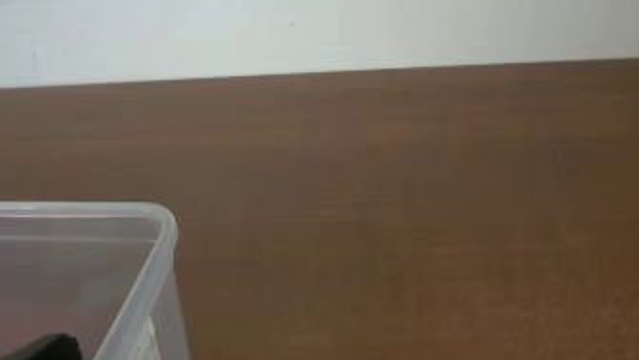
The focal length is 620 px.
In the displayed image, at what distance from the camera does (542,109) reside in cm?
51.9

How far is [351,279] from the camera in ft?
1.203

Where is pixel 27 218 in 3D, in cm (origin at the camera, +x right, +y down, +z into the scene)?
(-12.2, 1.6, 27.5)

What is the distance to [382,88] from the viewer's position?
58.3cm

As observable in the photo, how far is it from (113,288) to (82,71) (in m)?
0.427

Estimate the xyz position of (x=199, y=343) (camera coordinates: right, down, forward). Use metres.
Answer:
(-0.062, 0.086, 0.339)

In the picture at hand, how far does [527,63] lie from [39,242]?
481 mm

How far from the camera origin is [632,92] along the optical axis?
53.1 cm

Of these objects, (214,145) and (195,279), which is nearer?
(195,279)

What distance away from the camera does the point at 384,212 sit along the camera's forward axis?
418 mm

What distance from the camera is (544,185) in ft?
1.389

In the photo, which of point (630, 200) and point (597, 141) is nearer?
point (630, 200)

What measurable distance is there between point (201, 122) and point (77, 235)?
0.295 metres

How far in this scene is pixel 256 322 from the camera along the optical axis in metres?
0.346

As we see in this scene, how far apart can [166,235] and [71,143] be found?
33.5 centimetres

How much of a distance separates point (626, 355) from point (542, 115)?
257mm

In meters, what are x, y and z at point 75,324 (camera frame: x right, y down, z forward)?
(-0.113, 0.067, 0.304)

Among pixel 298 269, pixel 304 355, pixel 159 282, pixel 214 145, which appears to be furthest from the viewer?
pixel 214 145

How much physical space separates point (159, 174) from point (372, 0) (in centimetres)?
26.2

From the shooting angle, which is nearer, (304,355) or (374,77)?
(304,355)

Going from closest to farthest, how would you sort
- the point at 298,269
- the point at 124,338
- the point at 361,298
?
the point at 124,338
the point at 361,298
the point at 298,269

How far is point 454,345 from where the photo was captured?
317 millimetres

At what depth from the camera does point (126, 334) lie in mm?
217
